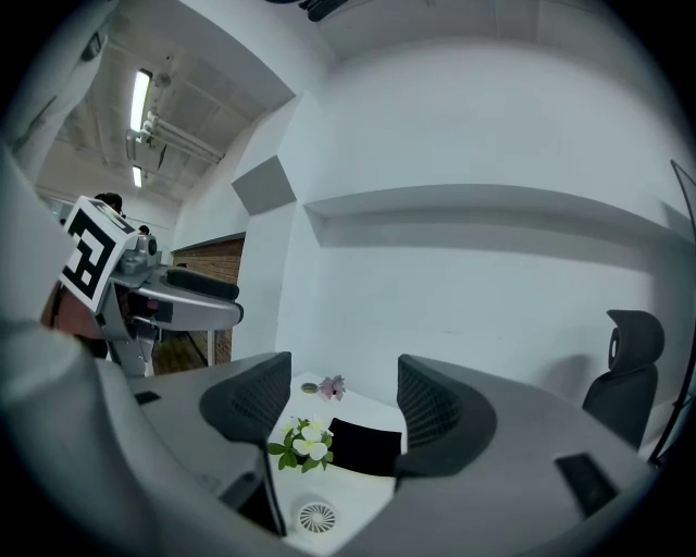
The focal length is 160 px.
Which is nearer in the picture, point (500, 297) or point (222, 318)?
point (222, 318)

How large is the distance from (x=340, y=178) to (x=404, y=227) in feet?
1.004

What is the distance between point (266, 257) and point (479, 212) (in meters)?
0.857

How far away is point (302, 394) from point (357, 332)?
30.6 centimetres

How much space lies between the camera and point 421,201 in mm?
515

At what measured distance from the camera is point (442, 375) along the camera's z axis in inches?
2.24

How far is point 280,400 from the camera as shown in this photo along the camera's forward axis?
8.0 cm

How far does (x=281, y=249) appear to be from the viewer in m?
0.635

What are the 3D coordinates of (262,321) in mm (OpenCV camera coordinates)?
(-363, 198, 637)

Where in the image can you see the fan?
(317, 516)

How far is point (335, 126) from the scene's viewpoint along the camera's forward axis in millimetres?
649

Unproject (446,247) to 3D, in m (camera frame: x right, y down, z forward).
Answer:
(0.342, -0.096, 0.517)

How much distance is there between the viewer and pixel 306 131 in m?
0.609

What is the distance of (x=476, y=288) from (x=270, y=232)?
33.23 inches

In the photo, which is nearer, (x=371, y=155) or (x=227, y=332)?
(x=371, y=155)

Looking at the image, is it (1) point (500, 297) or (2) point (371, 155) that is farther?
(2) point (371, 155)

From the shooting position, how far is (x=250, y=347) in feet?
2.189

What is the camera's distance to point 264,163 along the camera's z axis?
1.806 feet
